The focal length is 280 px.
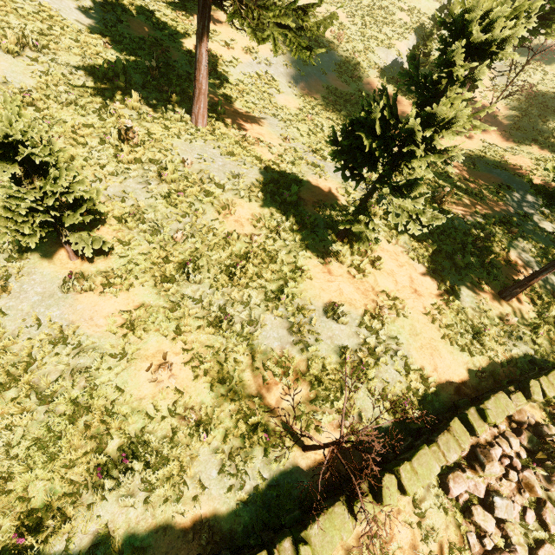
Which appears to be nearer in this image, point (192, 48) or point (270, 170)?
point (270, 170)

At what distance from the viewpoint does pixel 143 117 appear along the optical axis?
10211 mm

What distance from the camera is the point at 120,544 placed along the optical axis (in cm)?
443

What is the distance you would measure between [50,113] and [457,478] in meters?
14.9

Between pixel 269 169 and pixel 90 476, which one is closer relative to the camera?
pixel 90 476

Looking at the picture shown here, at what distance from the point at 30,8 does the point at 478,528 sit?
68.1 ft

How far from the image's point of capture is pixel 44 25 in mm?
10484

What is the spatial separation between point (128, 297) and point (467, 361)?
9.13 m

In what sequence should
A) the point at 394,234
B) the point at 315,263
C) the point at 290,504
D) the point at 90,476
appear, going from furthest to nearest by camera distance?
the point at 394,234, the point at 315,263, the point at 290,504, the point at 90,476

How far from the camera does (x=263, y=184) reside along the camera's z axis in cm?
990

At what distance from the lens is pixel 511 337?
28.3 ft

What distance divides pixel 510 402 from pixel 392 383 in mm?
2419

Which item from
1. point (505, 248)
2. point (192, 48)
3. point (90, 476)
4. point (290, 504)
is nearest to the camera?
point (90, 476)

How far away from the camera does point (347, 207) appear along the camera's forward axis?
1019 cm

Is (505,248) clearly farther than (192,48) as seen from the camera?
No

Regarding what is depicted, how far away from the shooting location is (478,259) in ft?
35.0

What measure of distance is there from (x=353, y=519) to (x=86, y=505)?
4.43 m

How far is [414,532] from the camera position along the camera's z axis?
208 inches

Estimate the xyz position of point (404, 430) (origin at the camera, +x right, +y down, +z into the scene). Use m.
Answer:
(2.85, 3.43, 6.22)

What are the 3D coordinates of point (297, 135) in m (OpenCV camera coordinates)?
(0.97, -7.02, 13.73)

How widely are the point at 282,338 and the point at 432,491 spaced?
4369 millimetres

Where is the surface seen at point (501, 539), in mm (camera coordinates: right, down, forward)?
(4323, 5059, 5352)

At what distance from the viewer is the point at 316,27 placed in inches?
342
